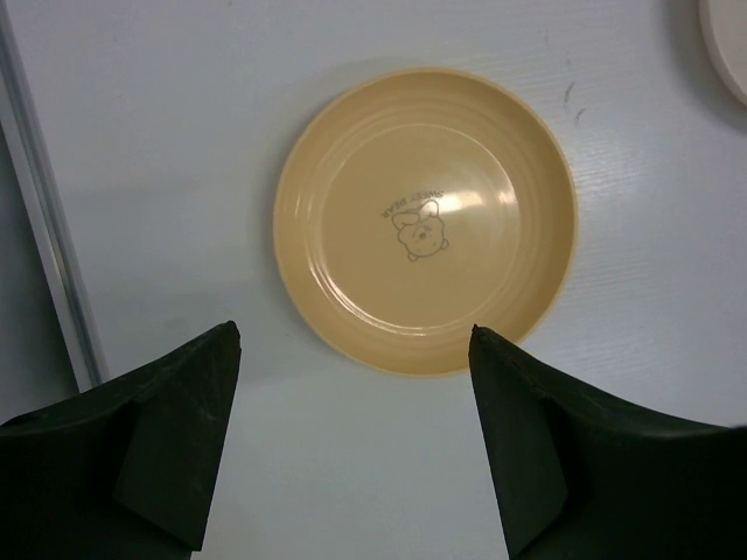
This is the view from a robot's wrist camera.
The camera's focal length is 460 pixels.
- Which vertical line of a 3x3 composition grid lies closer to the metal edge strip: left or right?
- left
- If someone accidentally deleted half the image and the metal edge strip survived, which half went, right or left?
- right
